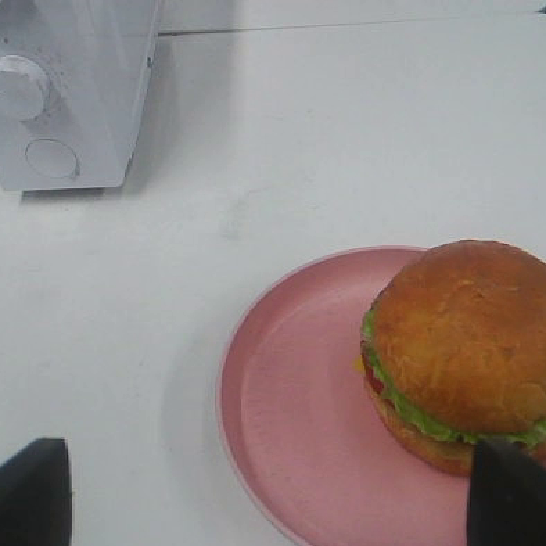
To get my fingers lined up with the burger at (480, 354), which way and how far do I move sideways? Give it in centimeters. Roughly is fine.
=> right by 10 cm
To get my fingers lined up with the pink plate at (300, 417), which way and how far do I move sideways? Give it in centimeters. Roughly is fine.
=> right by 2 cm
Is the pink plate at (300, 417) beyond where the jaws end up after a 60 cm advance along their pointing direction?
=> no
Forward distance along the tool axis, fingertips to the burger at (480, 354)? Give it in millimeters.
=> 183 mm
